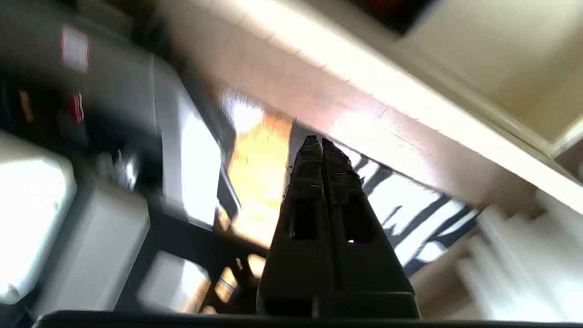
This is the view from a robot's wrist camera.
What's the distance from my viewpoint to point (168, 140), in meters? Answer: 0.43
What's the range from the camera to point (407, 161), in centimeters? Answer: 73
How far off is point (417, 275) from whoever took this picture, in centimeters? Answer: 90
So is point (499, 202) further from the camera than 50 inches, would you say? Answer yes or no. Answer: No
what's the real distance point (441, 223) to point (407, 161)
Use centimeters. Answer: 23
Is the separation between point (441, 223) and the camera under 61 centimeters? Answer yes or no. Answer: No
